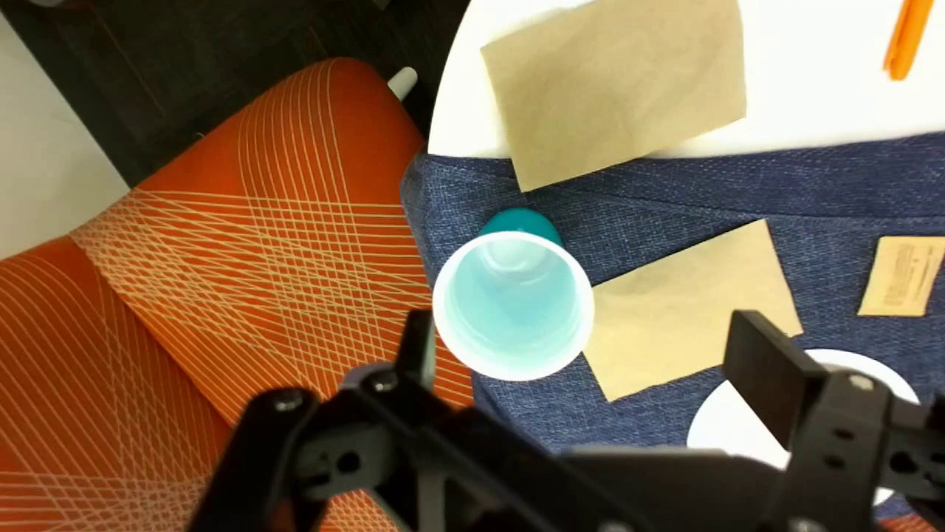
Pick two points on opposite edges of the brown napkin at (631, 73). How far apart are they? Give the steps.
Actual span ≈ 16.6 cm
Endpoints: (501, 114), (741, 40)
Apparent span = sqrt((741 - 501)^2 + (114 - 40)^2) = 251 px
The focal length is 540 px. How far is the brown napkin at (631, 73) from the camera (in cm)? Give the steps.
Distance from the camera = focal length * actual span / apparent span = 540 * 16.6 / 251 = 35.7 cm
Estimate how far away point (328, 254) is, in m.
0.761
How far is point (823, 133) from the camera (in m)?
0.380
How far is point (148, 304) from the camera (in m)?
0.824
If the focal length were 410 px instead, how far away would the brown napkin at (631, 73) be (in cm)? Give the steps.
Distance from the camera = focal length * actual span / apparent span = 410 * 16.6 / 251 = 27.1 cm
